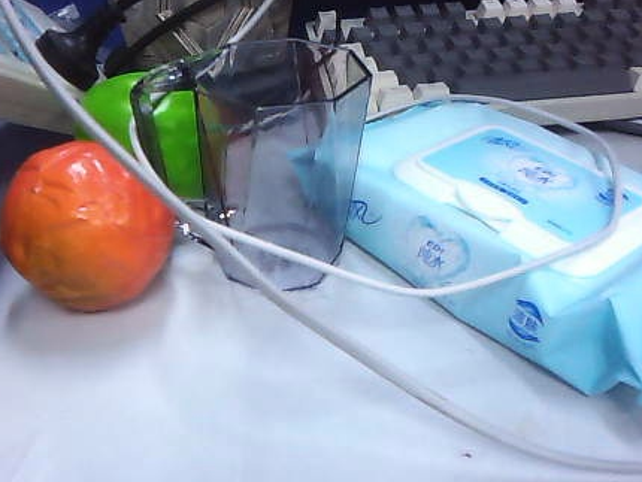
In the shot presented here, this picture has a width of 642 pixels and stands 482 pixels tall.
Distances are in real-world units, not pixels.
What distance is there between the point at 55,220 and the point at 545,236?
211 millimetres

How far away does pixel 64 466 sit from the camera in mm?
252

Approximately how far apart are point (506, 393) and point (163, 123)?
0.20 meters

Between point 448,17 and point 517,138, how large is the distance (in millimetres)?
178

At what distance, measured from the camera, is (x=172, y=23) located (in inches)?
17.03

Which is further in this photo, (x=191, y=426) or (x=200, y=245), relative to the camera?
(x=200, y=245)

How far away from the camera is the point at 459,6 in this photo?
524 mm

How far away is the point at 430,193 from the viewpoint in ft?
1.09

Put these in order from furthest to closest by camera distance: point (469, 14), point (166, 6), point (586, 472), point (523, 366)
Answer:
point (469, 14) → point (166, 6) → point (523, 366) → point (586, 472)

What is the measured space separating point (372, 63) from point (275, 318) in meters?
0.23

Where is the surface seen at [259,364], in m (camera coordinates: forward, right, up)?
(0.296, -0.027, -0.055)

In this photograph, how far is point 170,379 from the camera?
0.29 metres

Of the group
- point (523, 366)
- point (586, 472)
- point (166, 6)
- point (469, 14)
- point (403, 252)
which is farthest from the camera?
point (469, 14)

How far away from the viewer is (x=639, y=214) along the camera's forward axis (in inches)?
12.64

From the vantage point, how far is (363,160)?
1.167 ft

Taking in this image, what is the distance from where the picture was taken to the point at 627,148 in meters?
0.46

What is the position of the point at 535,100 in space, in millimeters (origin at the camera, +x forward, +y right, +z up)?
(449, 137, 90)

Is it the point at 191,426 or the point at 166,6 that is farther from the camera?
the point at 166,6

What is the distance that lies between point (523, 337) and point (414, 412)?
0.188 ft

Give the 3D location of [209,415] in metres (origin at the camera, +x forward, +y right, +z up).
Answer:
(0.272, -0.045, -0.071)

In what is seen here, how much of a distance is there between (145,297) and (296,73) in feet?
0.44

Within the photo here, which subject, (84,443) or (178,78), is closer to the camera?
(84,443)

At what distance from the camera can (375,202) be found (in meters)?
0.34
